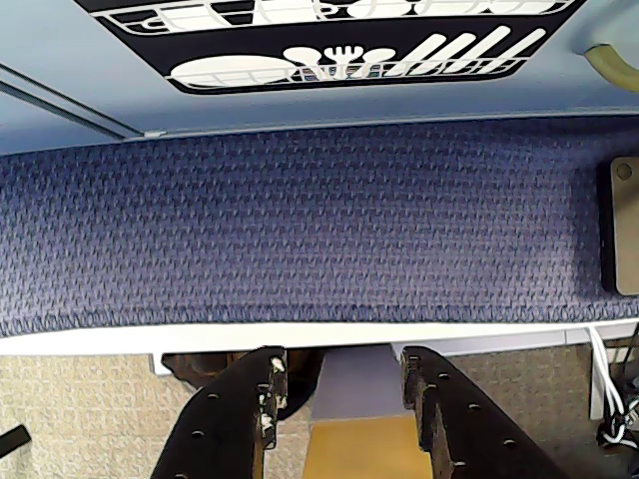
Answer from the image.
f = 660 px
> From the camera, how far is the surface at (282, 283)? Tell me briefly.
Estimated at 249 millimetres.
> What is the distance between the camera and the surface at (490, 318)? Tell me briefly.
Approximately 256 millimetres.
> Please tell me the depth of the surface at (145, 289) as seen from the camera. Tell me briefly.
Somewhere near 249 millimetres.
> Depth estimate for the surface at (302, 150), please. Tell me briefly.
Depth: 244 millimetres.
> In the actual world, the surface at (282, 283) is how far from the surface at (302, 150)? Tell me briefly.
Around 51 millimetres.
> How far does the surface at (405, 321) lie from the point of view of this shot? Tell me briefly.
253 millimetres, roughly.
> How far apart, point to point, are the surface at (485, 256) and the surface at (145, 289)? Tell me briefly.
132 millimetres or so.
